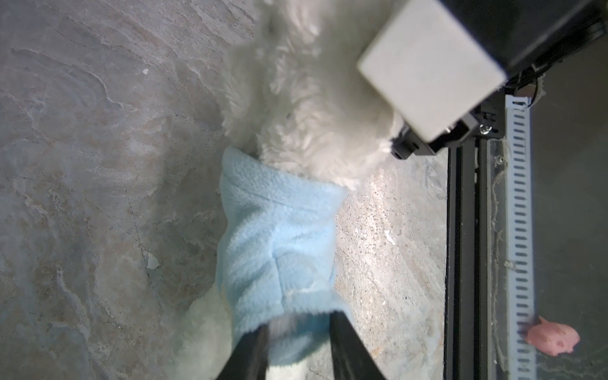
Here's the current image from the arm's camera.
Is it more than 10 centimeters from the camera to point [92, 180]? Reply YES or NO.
YES
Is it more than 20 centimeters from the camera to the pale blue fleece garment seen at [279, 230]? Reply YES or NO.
NO
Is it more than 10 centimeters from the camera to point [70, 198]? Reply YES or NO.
YES
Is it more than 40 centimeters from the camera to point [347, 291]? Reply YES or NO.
NO
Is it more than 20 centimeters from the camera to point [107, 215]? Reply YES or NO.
YES
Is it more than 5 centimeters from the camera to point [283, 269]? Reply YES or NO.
YES
